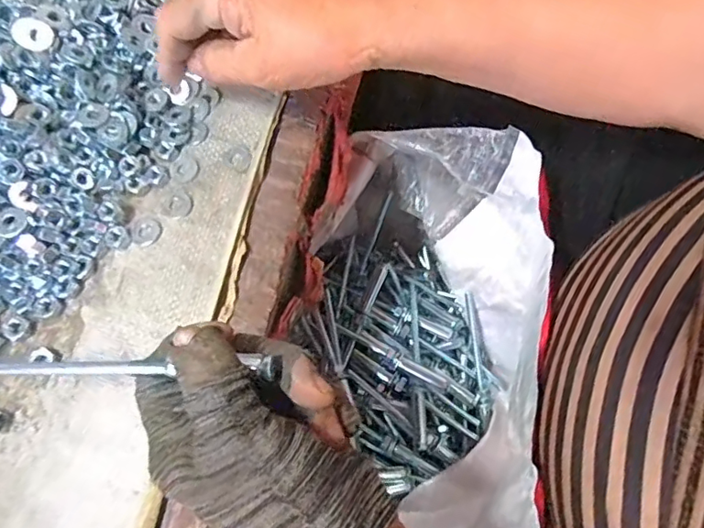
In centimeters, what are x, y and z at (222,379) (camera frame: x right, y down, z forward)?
(-5.2, 4.6, 21.9)

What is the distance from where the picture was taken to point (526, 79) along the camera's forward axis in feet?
1.046

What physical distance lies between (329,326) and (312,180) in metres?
0.162

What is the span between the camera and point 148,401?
242 mm

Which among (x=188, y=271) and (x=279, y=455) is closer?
(x=279, y=455)

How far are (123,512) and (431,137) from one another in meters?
0.314

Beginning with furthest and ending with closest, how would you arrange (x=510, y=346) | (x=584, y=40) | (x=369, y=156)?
(x=510, y=346), (x=369, y=156), (x=584, y=40)

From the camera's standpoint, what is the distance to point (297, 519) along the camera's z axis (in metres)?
0.205

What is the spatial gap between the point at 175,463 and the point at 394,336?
0.287 m

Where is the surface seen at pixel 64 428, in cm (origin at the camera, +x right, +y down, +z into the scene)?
(-16.0, 9.2, 30.6)

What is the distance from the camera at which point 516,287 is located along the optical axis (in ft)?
1.531

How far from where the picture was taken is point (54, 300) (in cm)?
32.6

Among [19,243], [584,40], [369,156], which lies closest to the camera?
[584,40]

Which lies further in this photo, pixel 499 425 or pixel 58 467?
pixel 499 425

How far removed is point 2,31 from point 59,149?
0.086 meters

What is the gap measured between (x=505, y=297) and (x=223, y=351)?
311mm

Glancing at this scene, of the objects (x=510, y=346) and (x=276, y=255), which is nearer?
(x=276, y=255)

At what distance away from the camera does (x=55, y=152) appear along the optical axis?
0.336 meters

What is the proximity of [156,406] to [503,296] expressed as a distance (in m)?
0.324

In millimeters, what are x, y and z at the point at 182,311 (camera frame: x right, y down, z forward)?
(-101, 28, 325)

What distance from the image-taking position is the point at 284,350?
0.254m

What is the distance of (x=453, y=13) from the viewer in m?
0.286

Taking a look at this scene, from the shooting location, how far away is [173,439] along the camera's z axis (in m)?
0.229
